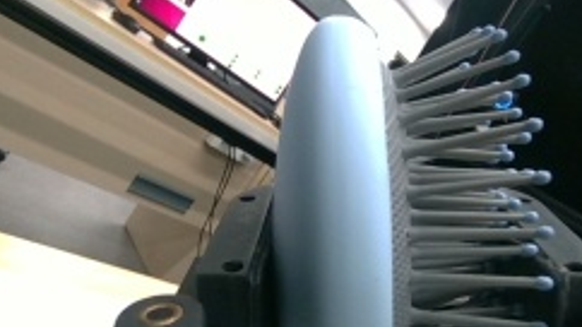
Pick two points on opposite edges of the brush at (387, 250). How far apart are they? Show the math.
Actual size: about 4.3 cm
Edges: (275, 252), (540, 248)
Size in the image = sqrt((540 - 275)^2 + (252 - 248)^2) = 265 px
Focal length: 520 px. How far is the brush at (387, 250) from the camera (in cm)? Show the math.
Depth = focal length * actual size / size in the image = 520 * 4.3 / 265 = 8.4 cm
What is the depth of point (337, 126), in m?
0.079
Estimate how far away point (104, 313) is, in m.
0.423
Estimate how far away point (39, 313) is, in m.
0.372
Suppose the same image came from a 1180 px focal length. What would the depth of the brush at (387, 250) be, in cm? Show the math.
Depth = focal length * actual size / size in the image = 1180 * 4.3 / 265 = 19.1 cm
